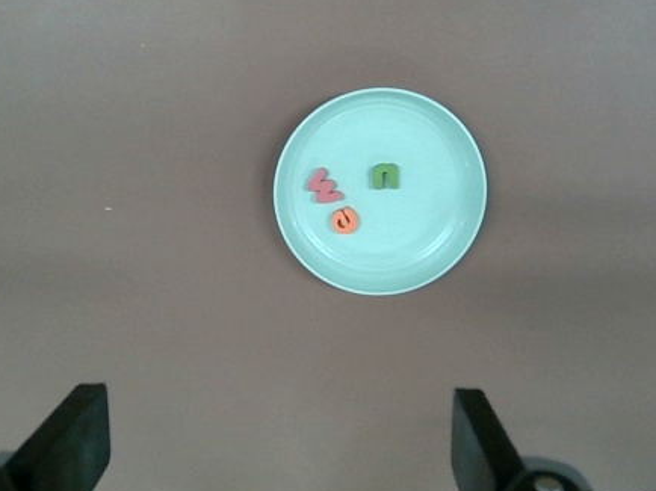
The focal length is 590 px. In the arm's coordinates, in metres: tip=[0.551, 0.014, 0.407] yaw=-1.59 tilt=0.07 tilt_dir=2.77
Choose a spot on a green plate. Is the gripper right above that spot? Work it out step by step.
Green plate: at (433, 231)
Spot straight below the gripper: (319, 173)
Offset right in the image ≈ 0.110 m
Offset up in the image ≈ -0.059 m
Image right, in the arm's axes = (cos(yaw), sin(yaw)) = (cos(-1.59), sin(-1.59)) = (-0.019, -1.000)
Image up, in the arm's axes = (-sin(yaw), cos(yaw)) = (1.000, -0.019)
Move = offset right × image right + offset up × image up = 0.110 × (-0.019, -1.000) + (-0.059) × (1.000, -0.019) = (-0.061, -0.109) m
New position = tip + move = (0.551, 0.014) + (-0.061, -0.109) = (0.490, -0.095) m
Length of the move = √((-0.061)² + (-0.109)²) = 0.125 m
Lined up (within 0.02 m)? 0.125 ≥ 0.02, so no
